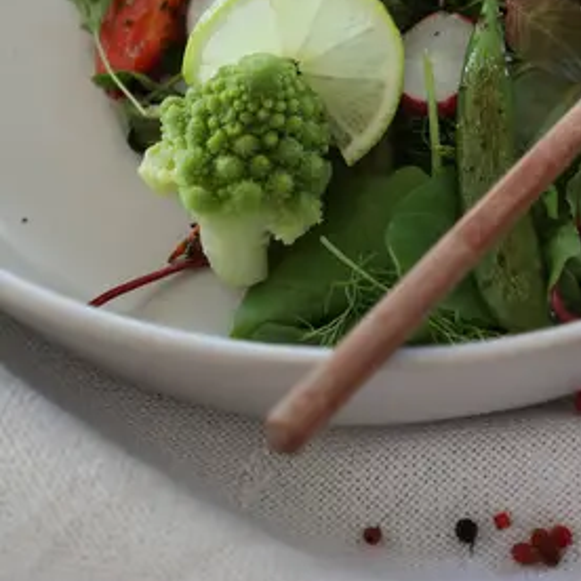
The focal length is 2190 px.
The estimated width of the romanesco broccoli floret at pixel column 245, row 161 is 3.7 cm.
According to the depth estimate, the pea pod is 44.6 cm from the camera.
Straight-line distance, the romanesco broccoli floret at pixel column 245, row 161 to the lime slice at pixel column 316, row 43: 3.2 cm.
